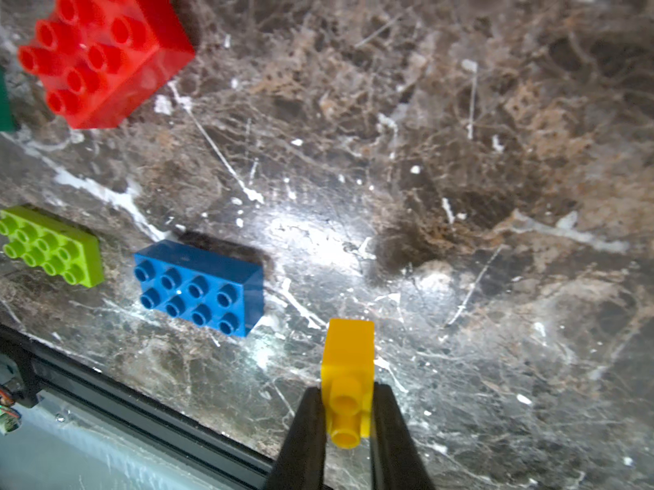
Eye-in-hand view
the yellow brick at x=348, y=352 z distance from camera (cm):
8
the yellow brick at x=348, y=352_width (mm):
15
